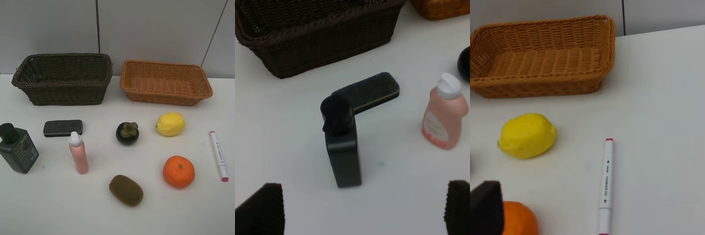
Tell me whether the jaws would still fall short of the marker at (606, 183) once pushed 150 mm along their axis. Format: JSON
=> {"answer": true}
